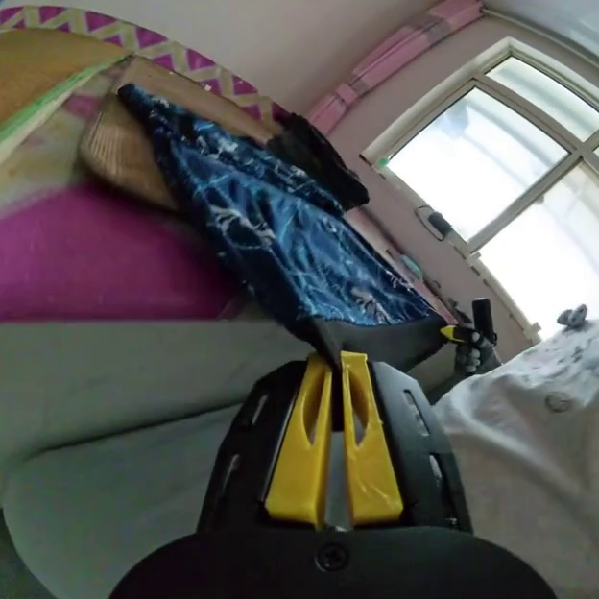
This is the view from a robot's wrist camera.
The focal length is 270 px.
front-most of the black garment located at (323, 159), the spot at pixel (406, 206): the black garment located at (323, 159)
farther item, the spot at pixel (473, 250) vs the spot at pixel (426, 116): the spot at pixel (426, 116)
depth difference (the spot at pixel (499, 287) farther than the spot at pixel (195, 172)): 953 millimetres
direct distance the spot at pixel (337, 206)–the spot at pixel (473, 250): 1153 millimetres
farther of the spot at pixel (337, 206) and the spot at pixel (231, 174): the spot at pixel (337, 206)
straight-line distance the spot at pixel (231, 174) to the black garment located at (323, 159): 583 millimetres
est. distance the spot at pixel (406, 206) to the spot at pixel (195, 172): 1568 millimetres
